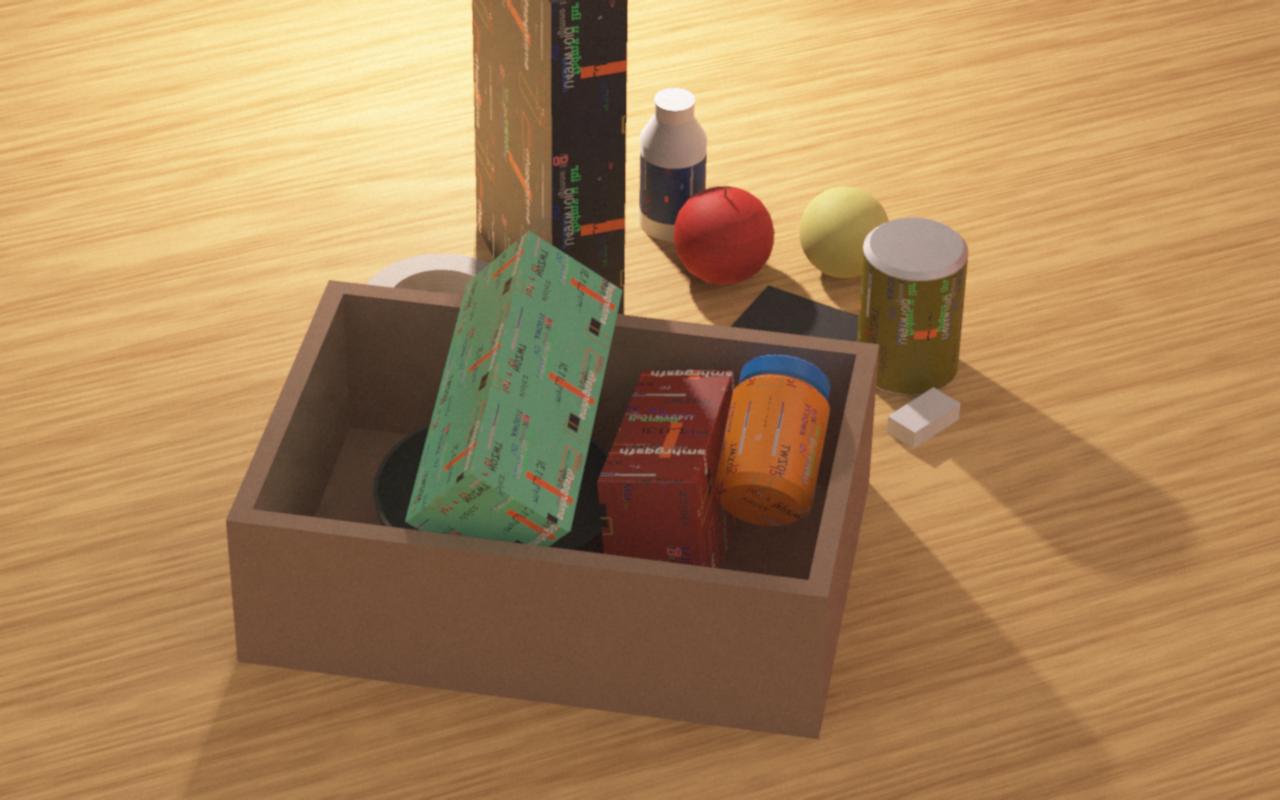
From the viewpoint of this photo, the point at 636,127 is two hundred sixty-seven centimetres away.
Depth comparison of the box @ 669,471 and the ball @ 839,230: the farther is the ball.
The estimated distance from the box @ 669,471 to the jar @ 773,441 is eight centimetres.
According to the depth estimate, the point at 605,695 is two hundred thirteen centimetres from the camera.
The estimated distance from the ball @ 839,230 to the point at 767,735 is forty-eight centimetres.
